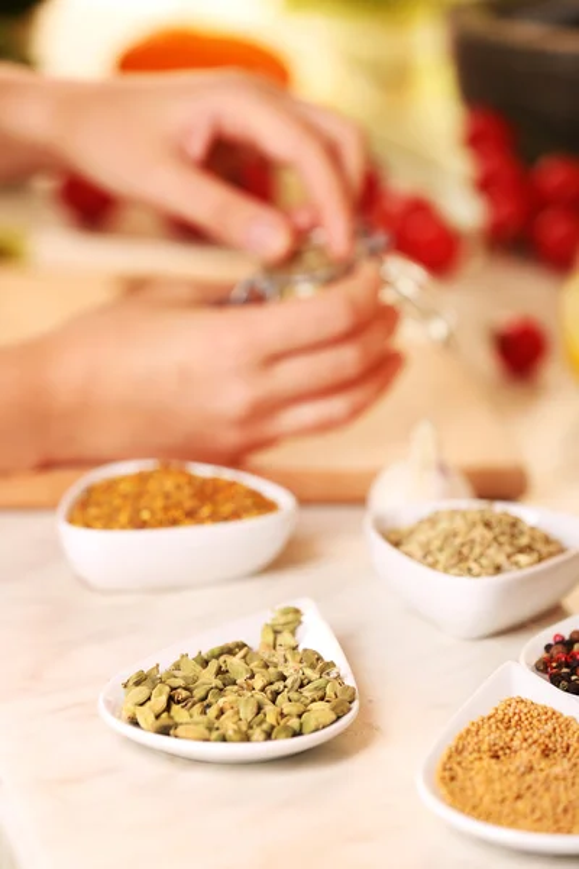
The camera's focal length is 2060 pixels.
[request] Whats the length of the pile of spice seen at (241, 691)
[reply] 8.0 cm
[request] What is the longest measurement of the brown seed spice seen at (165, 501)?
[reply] 8.1 cm
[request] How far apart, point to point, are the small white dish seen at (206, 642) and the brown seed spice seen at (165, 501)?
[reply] 8.7 cm
